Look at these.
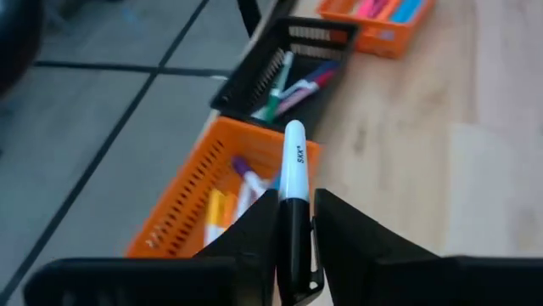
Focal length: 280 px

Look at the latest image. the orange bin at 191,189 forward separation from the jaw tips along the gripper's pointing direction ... 5.5 inches
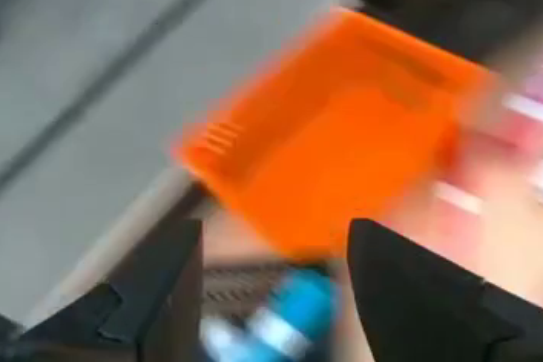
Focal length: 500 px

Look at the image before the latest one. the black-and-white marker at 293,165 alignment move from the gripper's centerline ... left 0.1 inches; up 0.6 inches
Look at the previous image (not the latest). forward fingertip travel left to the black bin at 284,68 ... 10.4 inches
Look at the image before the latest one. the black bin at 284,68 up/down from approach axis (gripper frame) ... up 1.5 inches
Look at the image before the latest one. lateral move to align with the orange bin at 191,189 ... left 3.5 inches
